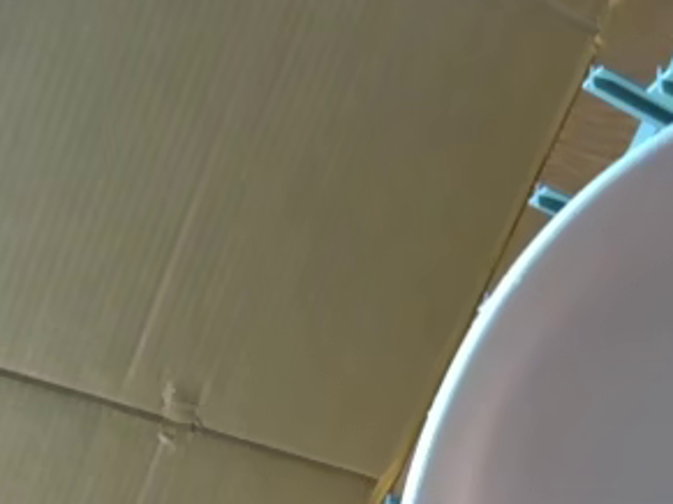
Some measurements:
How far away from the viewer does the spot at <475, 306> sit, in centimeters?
Roughly 57.1 cm.
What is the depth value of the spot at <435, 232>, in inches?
Looks like 21.9 in.
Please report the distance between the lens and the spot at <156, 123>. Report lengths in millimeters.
Maybe 512 mm.
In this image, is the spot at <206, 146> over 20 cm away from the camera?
yes
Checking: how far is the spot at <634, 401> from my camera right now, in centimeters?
Roughly 11.2 cm from the viewpoint.
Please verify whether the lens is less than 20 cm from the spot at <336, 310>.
no
